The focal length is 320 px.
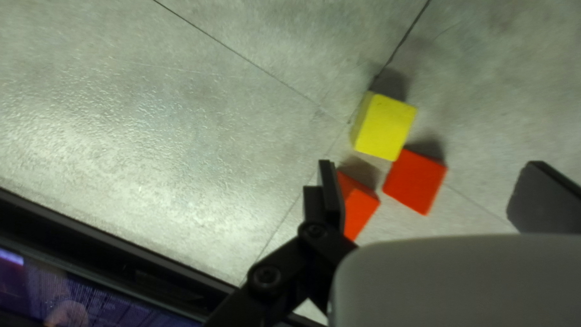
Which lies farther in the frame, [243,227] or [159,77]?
[243,227]

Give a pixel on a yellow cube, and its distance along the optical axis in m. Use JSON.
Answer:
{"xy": [386, 128], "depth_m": 0.215}

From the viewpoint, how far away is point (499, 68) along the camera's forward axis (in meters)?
0.247

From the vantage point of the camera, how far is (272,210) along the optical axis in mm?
262

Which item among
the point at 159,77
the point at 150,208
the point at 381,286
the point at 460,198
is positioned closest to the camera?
the point at 381,286

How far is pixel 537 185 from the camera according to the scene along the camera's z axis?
0.134 meters

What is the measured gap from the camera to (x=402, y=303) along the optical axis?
0.067m

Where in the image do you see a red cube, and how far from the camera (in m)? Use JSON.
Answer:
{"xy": [415, 181], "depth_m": 0.242}

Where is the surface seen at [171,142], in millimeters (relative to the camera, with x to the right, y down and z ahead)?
(-87, -16, 236)

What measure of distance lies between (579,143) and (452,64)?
0.141 metres

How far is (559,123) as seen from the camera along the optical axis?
0.267 meters

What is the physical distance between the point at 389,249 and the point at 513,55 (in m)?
0.245

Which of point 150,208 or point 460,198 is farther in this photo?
point 460,198

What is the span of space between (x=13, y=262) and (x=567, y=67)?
454 mm

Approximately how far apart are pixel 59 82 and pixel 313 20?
176 mm

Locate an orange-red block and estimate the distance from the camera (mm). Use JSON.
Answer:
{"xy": [359, 205], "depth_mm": 234}

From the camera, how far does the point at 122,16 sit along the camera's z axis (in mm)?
208

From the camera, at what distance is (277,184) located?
0.837 ft

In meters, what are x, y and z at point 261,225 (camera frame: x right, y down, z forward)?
(-0.024, 0.050, 0.264)

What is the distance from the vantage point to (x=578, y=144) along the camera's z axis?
0.902 ft
